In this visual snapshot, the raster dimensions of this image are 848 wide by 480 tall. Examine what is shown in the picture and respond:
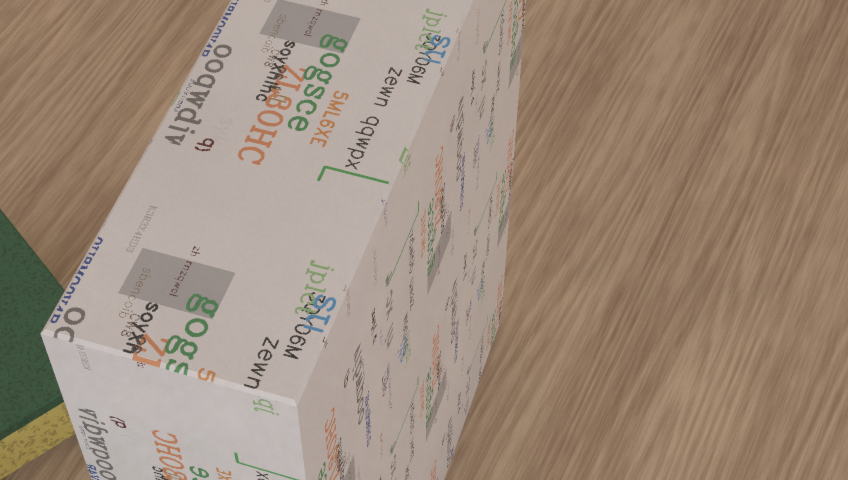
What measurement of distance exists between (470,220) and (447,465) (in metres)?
0.110

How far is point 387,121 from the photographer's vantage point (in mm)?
316

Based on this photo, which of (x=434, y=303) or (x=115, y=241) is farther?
(x=434, y=303)

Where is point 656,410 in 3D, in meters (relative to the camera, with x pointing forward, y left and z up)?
(0.507, -0.077, -0.056)

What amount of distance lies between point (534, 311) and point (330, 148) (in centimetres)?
23.2

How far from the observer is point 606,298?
1.754 ft

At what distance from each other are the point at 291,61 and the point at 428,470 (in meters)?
0.167

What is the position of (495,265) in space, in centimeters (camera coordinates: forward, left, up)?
(48.1, -2.2, -0.8)

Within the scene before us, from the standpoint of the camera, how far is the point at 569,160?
0.573m

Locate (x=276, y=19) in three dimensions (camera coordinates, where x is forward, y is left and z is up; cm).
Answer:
(33.3, 3.2, 4.8)

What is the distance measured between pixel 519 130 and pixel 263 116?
0.275 meters

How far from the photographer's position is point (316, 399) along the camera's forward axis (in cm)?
28.8

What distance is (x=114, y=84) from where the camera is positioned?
59.5cm

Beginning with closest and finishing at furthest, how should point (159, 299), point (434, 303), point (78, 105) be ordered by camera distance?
point (159, 299)
point (434, 303)
point (78, 105)

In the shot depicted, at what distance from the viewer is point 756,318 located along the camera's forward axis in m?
0.530

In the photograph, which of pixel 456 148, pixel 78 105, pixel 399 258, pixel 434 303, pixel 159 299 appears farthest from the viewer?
pixel 78 105

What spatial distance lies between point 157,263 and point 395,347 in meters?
0.077

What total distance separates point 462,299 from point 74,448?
15.0cm

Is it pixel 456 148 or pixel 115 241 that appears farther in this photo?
pixel 456 148

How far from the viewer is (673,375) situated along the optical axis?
0.516 meters

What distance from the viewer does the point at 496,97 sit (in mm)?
402

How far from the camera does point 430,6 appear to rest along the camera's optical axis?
336 millimetres

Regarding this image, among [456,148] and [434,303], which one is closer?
[456,148]
